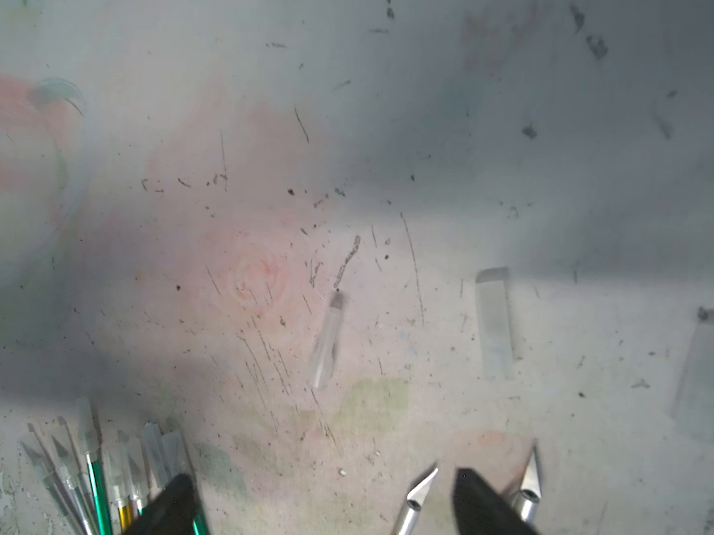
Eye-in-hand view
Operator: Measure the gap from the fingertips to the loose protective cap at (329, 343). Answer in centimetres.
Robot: 9.1 cm
